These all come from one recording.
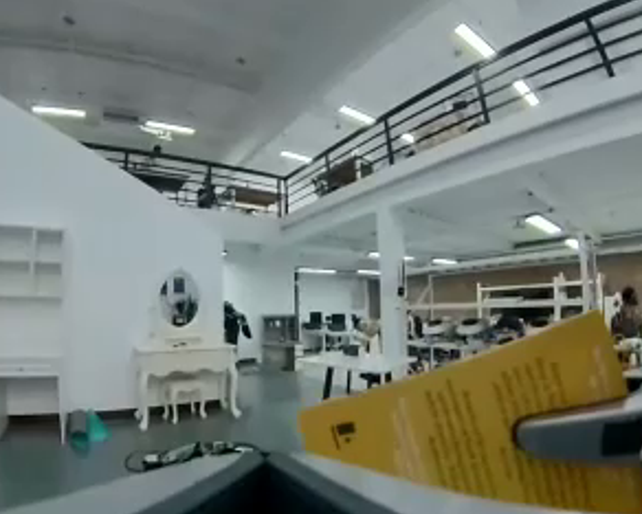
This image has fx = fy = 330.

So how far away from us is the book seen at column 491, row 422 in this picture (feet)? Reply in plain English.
The range from the camera to the book seen at column 491, row 422 is 0.6 feet.
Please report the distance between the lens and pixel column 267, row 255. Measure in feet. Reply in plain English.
The photo places pixel column 267, row 255 at a depth of 22.5 feet.
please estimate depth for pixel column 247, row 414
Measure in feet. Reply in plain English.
The range from the camera to pixel column 247, row 414 is 10.2 feet.
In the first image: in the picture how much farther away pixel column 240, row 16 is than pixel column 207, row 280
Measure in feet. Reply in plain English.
Depth-wise, pixel column 240, row 16 exceeds pixel column 207, row 280 by 4.1 feet.
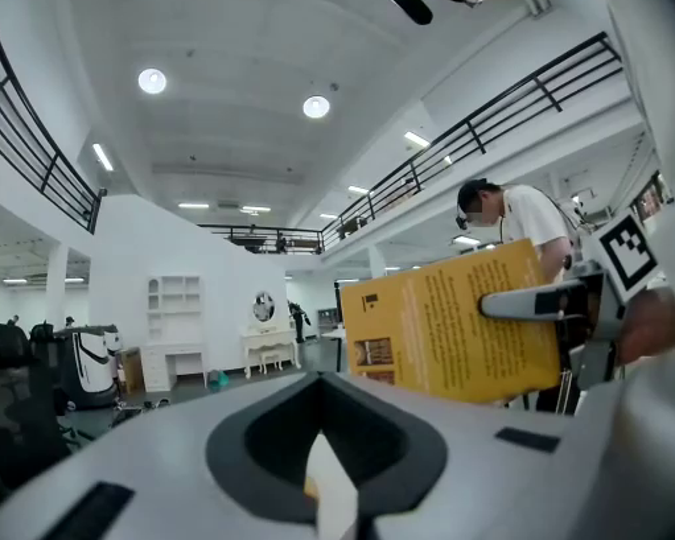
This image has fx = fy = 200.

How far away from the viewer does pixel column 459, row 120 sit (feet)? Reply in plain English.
The camera is separated from pixel column 459, row 120 by 9.1 feet.
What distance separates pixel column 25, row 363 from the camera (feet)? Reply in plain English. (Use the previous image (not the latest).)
In camera coordinates, pixel column 25, row 363 has a depth of 5.8 feet.
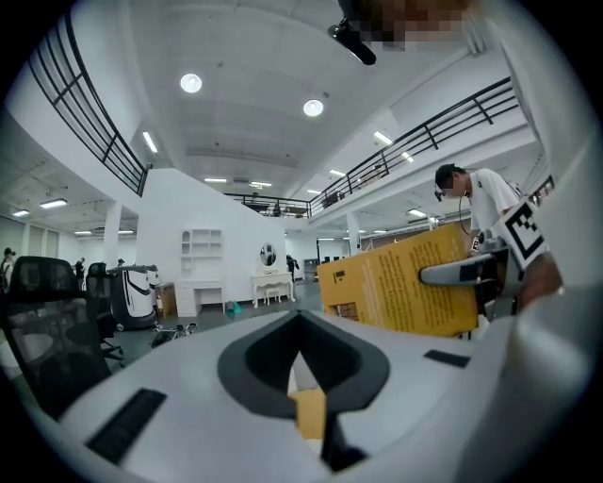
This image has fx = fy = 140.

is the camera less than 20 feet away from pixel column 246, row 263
yes
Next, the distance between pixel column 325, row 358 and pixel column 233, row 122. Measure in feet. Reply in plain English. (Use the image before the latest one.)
From pixel column 325, row 358 to pixel column 233, row 122 it is 19.8 feet.
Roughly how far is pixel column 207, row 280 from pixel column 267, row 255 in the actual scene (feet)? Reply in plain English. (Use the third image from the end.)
As the crow flies, pixel column 207, row 280 to pixel column 267, row 255 is 11.4 feet.
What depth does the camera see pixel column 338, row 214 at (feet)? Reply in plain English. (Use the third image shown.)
Pixel column 338, row 214 lies at roughly 14.4 feet from the camera.
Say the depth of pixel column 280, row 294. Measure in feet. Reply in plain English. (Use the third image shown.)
The camera is separated from pixel column 280, row 294 by 11.1 feet.
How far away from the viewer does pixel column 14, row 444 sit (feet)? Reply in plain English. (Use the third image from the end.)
By my estimate, pixel column 14, row 444 is 5.2 feet from the camera.
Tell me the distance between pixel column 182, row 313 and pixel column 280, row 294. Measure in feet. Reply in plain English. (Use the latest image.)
Measured point to point, pixel column 182, row 313 and pixel column 280, row 294 are 7.2 feet apart.
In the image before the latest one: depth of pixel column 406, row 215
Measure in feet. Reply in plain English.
From the lens, pixel column 406, row 215 is about 11.3 feet away.
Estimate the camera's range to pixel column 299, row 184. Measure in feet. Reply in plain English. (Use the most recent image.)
The distance from the camera to pixel column 299, row 184 is 23.0 feet.
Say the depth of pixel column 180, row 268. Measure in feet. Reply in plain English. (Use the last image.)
The z-distance from the camera to pixel column 180, row 268 is 8.2 feet.
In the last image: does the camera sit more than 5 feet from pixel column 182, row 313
yes
